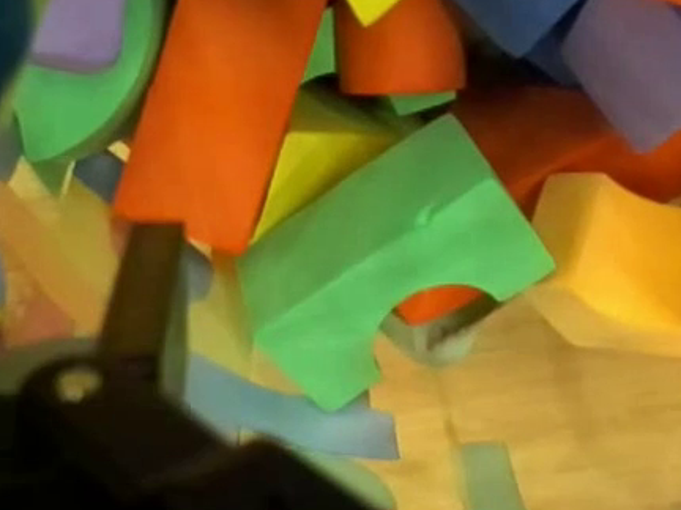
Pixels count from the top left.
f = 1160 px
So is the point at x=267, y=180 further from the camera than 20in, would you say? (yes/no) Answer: No.
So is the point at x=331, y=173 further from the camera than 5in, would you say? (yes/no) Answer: Yes.
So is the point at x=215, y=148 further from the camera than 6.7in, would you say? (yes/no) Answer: Yes.
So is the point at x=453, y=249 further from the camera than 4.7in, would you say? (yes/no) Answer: Yes.
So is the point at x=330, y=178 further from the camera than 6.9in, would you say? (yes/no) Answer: Yes.
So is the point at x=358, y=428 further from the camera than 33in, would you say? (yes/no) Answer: No.
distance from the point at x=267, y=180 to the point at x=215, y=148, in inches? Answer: 0.6
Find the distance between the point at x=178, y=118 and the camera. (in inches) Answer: 11.5
